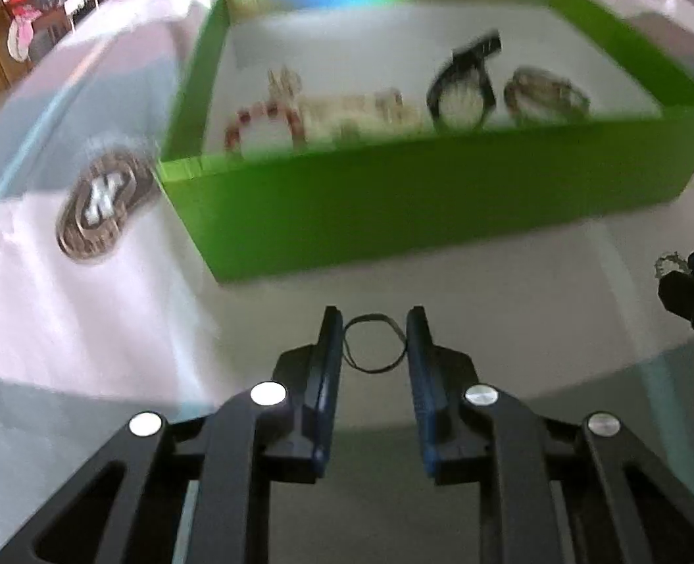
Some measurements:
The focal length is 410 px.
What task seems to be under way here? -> The gripper seems to be picking up small accessories and putting them in a container.
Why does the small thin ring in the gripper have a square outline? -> It doesn't; the thin ring is round.
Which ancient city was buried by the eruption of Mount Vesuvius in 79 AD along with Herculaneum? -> Pompeii
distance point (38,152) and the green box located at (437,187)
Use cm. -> Best guess: 31.7 cm.
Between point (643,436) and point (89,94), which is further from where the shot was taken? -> Point (89,94).
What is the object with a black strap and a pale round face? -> A wristwatch
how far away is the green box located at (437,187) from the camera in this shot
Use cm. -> Around 15.2 cm.
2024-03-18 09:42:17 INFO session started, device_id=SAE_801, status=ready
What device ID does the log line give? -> SAE_801
